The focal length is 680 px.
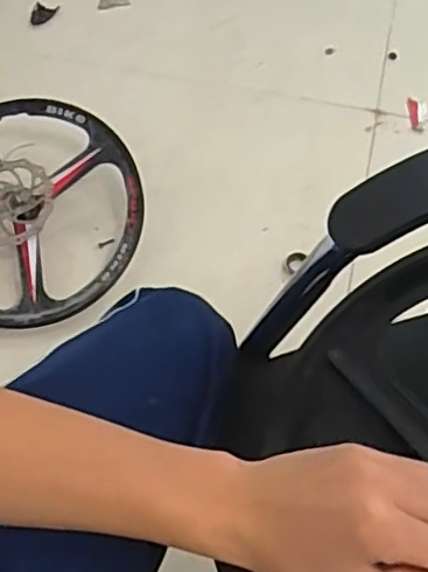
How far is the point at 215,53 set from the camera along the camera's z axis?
1.475 metres

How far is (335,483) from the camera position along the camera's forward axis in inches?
13.30

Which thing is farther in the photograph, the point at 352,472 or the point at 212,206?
the point at 212,206

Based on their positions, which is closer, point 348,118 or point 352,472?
point 352,472

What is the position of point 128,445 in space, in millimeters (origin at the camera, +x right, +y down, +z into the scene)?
(-46, 84, 362)

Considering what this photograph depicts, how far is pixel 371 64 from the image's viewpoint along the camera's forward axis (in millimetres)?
1420

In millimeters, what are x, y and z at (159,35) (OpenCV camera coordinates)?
(-126, -565, 1504)

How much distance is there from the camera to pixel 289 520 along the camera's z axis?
0.343 metres

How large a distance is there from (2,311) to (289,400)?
723 mm

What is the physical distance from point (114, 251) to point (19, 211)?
175mm

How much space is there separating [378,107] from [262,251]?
41.3 centimetres

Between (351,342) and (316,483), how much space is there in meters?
0.168

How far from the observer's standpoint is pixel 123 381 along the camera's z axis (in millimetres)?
532

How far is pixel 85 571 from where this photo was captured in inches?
19.03

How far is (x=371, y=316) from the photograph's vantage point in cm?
48.3

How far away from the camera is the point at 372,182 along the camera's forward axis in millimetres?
467

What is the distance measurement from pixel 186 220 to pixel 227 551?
36.28 inches

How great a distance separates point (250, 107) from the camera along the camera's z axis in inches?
54.93

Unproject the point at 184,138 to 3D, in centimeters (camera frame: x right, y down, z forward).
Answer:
(-5.9, -28.7, 130.2)

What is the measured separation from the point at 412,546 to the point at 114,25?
1.429 metres

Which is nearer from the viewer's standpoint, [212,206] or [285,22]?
[212,206]

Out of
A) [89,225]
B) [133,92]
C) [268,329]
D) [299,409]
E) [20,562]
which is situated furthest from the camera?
[133,92]

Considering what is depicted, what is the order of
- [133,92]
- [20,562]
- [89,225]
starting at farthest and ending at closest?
1. [133,92]
2. [89,225]
3. [20,562]
